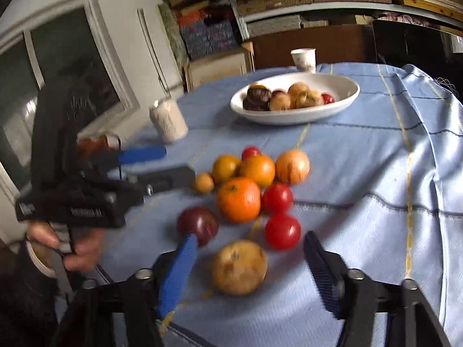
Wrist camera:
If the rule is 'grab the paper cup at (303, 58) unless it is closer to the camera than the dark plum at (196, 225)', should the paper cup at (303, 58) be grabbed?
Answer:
yes
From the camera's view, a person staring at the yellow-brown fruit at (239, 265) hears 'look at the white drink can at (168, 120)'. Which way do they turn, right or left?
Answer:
left
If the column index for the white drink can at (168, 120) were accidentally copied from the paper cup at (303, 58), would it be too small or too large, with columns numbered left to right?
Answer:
too large
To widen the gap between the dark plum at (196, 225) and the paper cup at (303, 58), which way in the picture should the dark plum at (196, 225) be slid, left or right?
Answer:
left
